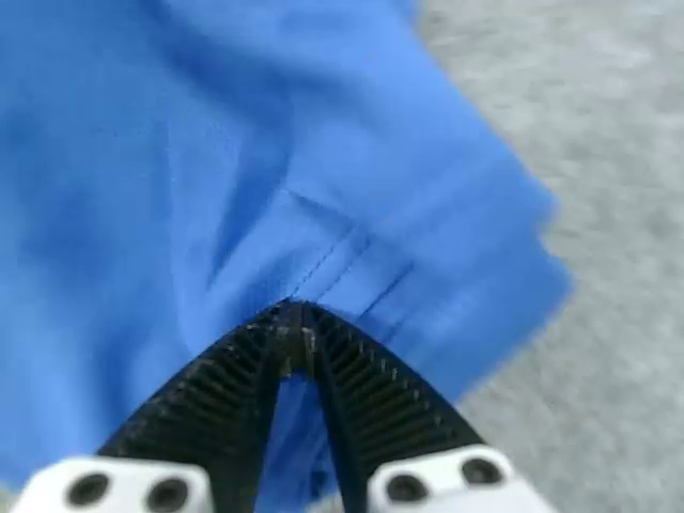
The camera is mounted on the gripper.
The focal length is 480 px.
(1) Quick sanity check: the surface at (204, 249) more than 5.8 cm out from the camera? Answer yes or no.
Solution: yes
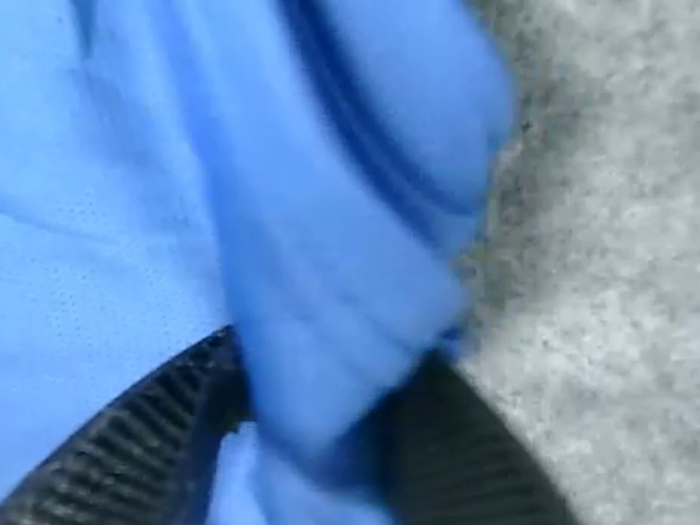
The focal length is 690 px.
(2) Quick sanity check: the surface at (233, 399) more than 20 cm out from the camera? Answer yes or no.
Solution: no
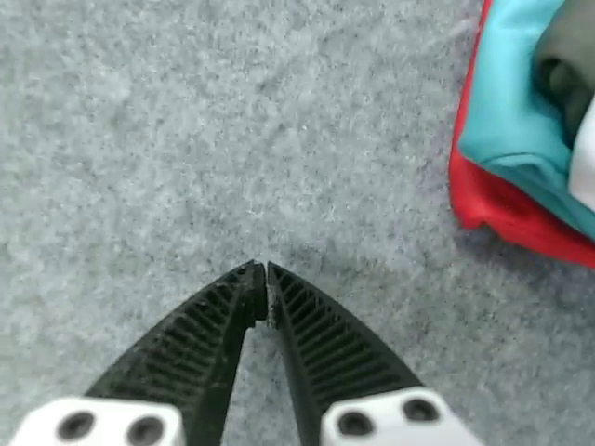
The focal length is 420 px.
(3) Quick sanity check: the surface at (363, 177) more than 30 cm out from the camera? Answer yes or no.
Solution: no
